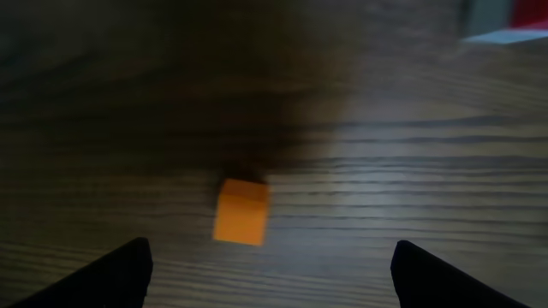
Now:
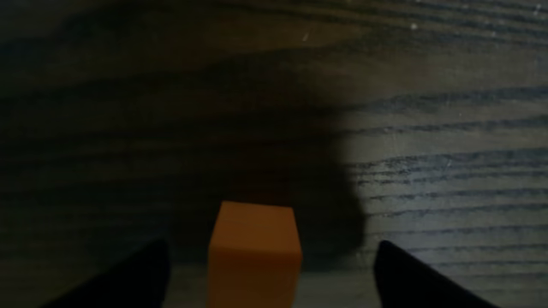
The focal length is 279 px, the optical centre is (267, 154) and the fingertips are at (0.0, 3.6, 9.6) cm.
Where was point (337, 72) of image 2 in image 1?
[295, 105]
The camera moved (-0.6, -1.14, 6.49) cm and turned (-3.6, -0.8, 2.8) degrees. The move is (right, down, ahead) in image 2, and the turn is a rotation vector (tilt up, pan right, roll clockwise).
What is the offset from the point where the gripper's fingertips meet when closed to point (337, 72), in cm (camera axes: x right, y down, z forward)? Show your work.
In image 1: (295, 105)
Lens distortion: small
With the camera's turn undone = (295, 105) rotated by (3.6, 0.8, -2.8) degrees = (296, 85)
Parallax in x = 296 - 337 = -41 px
Pixels from centre = 296 - 267 = 29 px
Depth = (focal length * move right - pixels from centre * move ahead) / parallax = (279 * (-0.6) - 29 * 6.49) / (-41) = (-167.4 - 188.21) / (-41) = -355.61 / (-41) = 8.7 cm
Right of the camera = (x - centre x) * depth / focal length = (337 - 267) * 8.7 / 279 = 2.2 cm
Down from the camera = (y - centre y) * depth / focal length = (72 - 154) * 8.7 / 279 = -2.6 cm
From the fingertips = (right, down, depth) - fingertips = (2.2, -2.6, 8.7) - (0.0, 3.6, 9.6) = (2.2, -6.2, -0.9) cm
Between the fingers? no
